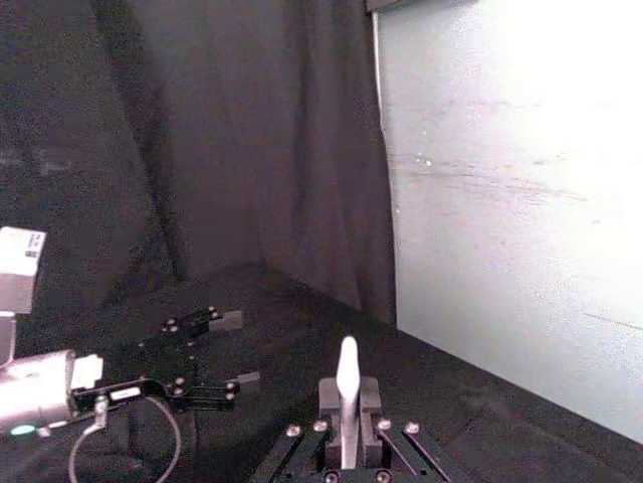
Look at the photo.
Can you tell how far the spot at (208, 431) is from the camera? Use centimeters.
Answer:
~43.1 cm.
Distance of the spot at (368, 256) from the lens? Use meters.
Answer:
~0.916 m.
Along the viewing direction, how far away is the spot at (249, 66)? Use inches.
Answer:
~29.0 in.
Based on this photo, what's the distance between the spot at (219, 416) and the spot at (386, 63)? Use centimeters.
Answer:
~71.5 cm.
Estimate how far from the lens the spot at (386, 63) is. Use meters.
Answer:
~0.810 m.
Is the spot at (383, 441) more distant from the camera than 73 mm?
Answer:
Yes.
